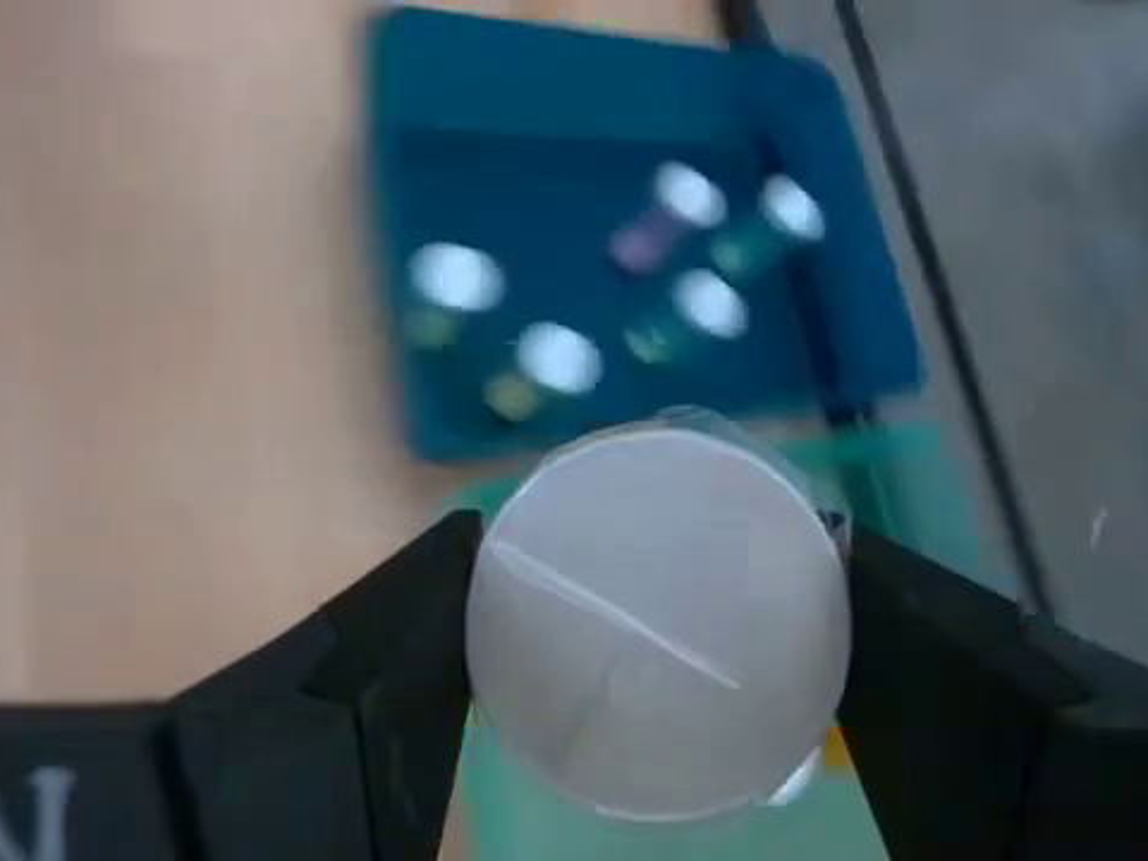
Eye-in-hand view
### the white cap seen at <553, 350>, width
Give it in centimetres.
3.6 centimetres.

